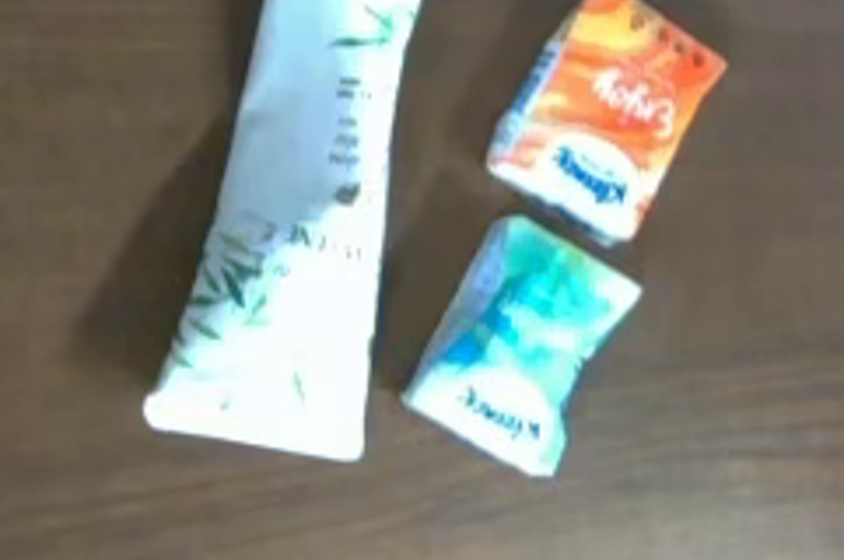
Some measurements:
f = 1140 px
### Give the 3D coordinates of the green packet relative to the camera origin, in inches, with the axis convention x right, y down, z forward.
(1.9, 0.1, 14.4)

